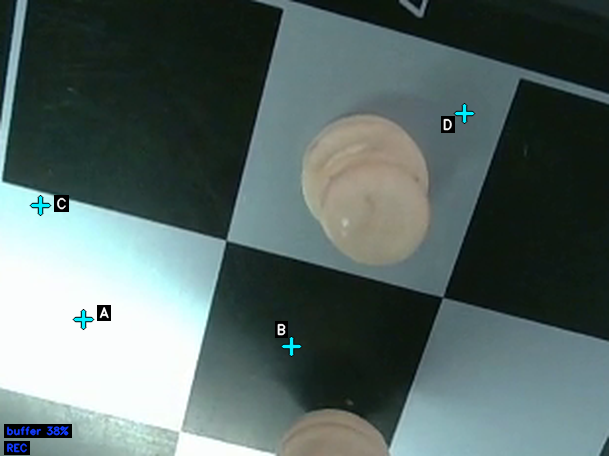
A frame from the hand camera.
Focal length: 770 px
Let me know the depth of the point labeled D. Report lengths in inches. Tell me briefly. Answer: About 4.0 in from the camera.
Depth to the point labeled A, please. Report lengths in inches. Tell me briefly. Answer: Looks like 4.4 in.
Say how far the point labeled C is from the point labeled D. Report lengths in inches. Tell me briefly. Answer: approx 2.3 in
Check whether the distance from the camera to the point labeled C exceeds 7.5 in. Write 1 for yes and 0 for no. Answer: 0
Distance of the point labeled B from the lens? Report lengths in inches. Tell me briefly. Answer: I'd estimate 4.4 in.
